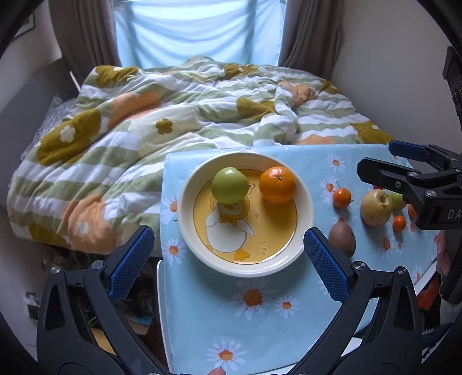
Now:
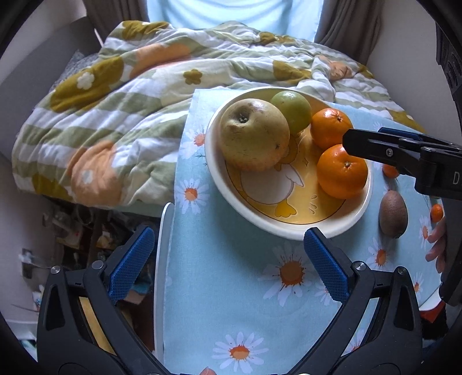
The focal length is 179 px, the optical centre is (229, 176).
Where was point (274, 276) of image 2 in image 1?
[240, 301]
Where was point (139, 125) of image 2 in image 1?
[122, 178]
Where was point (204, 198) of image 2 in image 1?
[183, 252]
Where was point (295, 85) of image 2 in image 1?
[258, 121]
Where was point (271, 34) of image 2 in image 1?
[236, 65]
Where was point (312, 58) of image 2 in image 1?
[275, 87]
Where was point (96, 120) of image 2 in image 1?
[83, 174]
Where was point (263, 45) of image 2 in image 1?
[228, 79]
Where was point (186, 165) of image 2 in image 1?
[167, 229]
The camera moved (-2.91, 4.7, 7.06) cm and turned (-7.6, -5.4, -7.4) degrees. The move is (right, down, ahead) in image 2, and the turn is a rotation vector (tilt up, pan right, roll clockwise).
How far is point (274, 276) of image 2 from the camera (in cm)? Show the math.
Match in image 1: (240, 301)
Lens distortion: too large to triangulate
Estimated depth ≈ 14.7 cm
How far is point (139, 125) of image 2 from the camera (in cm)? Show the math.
Match in image 1: (122, 178)
Lens distortion: too large to triangulate
Estimated depth ≈ 47.7 cm
